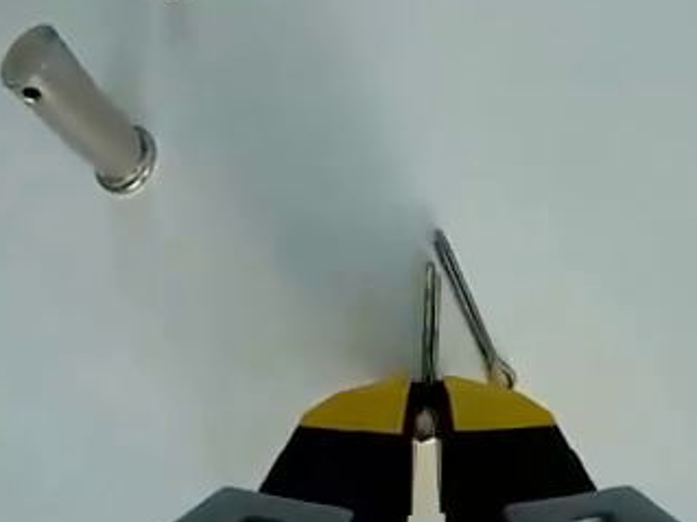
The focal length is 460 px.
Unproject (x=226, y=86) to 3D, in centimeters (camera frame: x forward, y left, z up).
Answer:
(15.7, 4.6, 6.2)

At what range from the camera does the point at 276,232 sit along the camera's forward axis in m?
0.14

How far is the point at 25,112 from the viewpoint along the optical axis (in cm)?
16.2

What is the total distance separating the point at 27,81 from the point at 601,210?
0.17 metres

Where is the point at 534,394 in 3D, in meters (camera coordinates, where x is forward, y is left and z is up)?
(0.128, -0.054, -0.042)

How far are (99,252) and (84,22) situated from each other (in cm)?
11.5

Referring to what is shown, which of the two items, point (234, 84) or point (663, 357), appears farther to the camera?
point (234, 84)

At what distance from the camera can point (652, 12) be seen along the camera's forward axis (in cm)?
15.8

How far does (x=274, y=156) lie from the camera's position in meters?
0.15

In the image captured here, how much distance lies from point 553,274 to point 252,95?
0.12 m

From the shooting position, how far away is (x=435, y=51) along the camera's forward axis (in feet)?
0.51

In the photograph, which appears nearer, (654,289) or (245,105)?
(654,289)

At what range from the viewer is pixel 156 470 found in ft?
0.42

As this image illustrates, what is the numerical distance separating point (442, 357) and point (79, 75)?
13.0 cm

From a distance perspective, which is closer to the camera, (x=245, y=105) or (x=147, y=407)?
(x=147, y=407)

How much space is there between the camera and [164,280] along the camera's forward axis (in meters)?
0.14

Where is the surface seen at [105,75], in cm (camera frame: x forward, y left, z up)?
(16.2, 10.3, 7.1)

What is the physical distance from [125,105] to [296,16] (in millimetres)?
76

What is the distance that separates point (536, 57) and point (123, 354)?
182mm

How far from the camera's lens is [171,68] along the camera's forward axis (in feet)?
0.53

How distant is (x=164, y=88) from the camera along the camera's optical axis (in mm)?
159
